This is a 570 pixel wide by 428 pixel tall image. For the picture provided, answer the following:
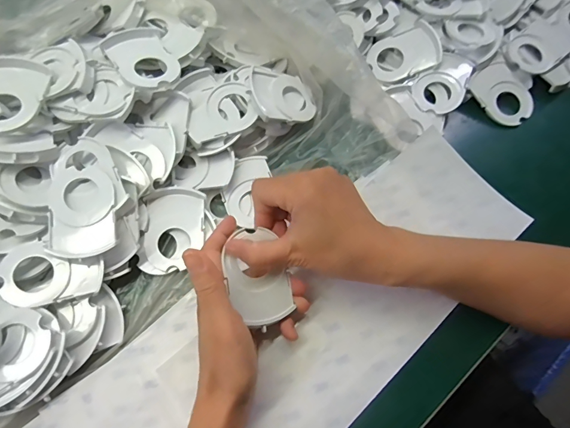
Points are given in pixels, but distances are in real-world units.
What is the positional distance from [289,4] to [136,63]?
0.15m

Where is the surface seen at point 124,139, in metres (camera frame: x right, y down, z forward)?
(-0.149, -0.068, 0.332)

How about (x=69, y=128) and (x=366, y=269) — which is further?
(x=69, y=128)

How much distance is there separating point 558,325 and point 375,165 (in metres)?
0.21

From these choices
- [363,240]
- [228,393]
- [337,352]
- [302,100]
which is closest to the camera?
[228,393]

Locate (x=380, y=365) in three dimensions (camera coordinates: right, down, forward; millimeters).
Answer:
(80, 127, 292)

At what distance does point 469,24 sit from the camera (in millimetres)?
414

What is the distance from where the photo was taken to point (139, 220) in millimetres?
323

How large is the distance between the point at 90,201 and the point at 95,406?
0.551ft

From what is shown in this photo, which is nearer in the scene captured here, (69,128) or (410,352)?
(410,352)

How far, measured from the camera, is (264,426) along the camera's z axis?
0.27 meters

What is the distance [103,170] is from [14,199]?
0.238 ft

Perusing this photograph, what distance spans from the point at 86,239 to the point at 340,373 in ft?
0.79

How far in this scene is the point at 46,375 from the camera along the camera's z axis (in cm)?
25.8

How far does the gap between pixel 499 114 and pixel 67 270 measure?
18.43 inches

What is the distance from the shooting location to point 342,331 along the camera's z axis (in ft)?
0.99

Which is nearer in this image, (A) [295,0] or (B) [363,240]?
(B) [363,240]

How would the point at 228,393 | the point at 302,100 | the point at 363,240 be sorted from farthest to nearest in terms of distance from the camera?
the point at 302,100
the point at 363,240
the point at 228,393

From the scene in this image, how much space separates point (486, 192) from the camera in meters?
0.36

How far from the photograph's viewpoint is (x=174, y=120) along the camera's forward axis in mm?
351

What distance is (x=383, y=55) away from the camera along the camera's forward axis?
43.9 centimetres

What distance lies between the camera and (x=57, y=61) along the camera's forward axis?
1.072 ft

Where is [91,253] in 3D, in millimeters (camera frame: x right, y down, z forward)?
(-161, 33, 292)
